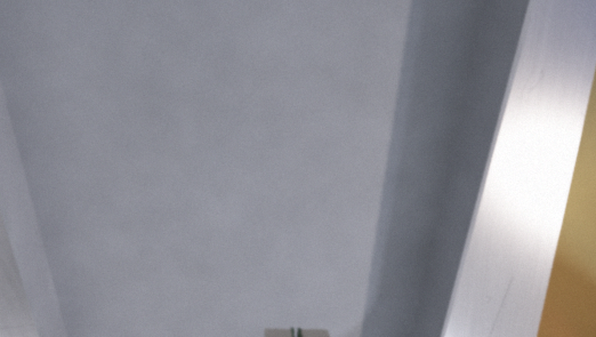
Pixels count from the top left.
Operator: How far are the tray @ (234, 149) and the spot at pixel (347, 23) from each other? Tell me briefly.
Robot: My estimate is 0.075 m.
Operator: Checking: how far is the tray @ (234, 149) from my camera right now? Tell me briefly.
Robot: Close to 0.229 m.
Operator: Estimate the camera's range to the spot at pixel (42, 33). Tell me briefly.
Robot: 0.188 m, roughly.
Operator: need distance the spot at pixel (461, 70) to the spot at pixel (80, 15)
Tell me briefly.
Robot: Around 0.170 m.
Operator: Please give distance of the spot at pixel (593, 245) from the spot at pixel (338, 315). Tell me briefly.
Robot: Approximately 1.364 m.
